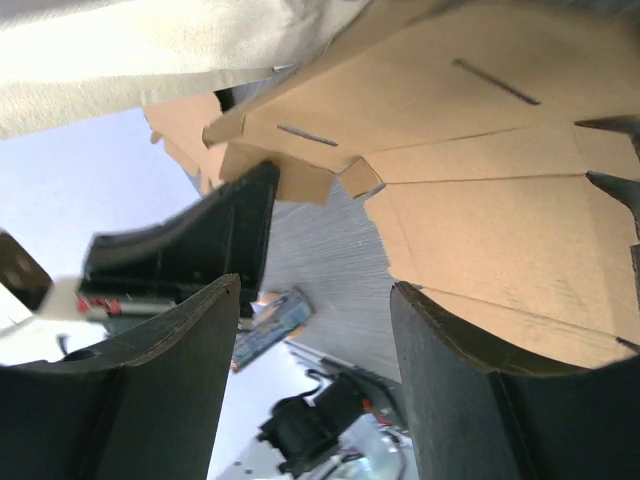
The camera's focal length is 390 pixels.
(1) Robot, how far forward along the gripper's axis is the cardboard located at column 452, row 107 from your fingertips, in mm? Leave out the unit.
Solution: 69
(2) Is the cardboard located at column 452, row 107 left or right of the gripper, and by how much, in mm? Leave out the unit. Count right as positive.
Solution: +59
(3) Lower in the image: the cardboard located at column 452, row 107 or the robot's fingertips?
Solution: the robot's fingertips
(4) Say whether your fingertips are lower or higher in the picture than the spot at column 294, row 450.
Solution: higher
